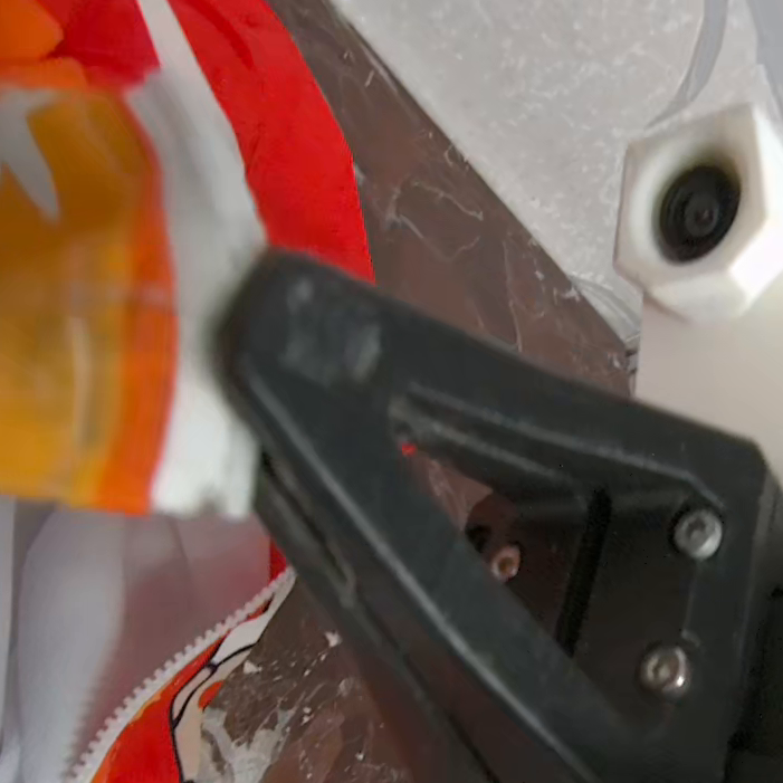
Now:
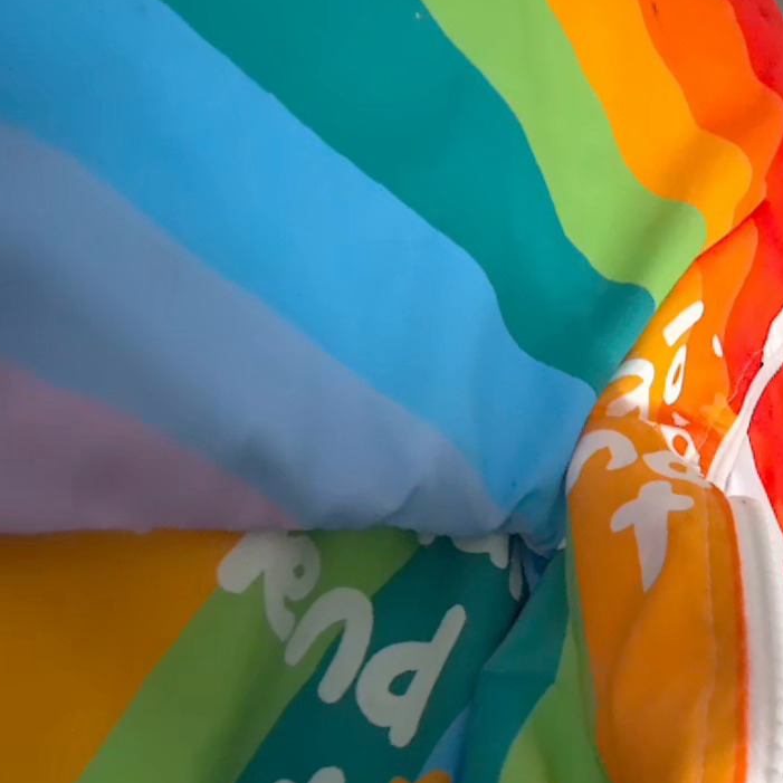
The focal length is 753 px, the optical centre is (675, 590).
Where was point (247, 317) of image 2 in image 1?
out of view
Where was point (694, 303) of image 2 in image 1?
out of view
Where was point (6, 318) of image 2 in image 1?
out of view
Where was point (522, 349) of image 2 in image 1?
out of view
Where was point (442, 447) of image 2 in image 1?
out of view
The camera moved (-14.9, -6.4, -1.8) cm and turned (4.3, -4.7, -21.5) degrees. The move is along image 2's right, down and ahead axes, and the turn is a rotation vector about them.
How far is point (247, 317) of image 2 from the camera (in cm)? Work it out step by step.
Same point in image 1: out of view, so can't triangulate
Depth ≈ 13.0 cm
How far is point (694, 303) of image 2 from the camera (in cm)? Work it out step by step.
Same point in image 1: out of view, so can't triangulate
Depth ≈ 24.8 cm
